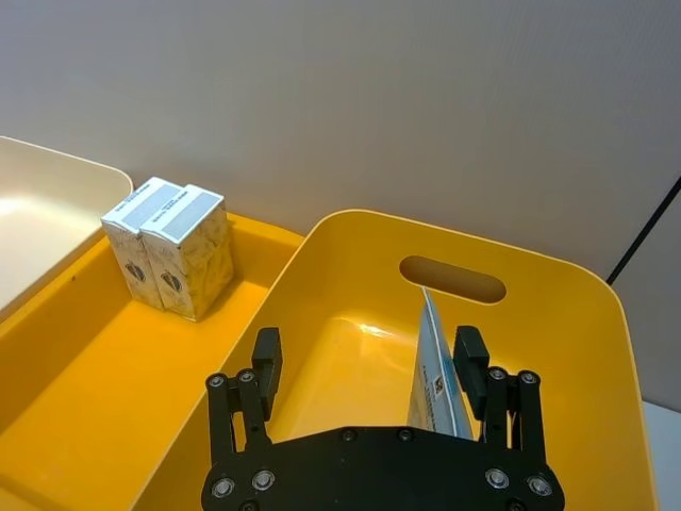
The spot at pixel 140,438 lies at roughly 30.1 cm from the camera.
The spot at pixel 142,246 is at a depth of 31.2 cm.
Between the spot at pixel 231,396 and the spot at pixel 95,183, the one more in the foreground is the spot at pixel 231,396.
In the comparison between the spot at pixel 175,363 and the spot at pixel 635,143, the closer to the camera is the spot at pixel 635,143.
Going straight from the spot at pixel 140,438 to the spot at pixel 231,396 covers 20.8 cm.
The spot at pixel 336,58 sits 24.7 cm from the camera.
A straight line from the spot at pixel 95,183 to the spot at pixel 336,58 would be 29.9 cm long.
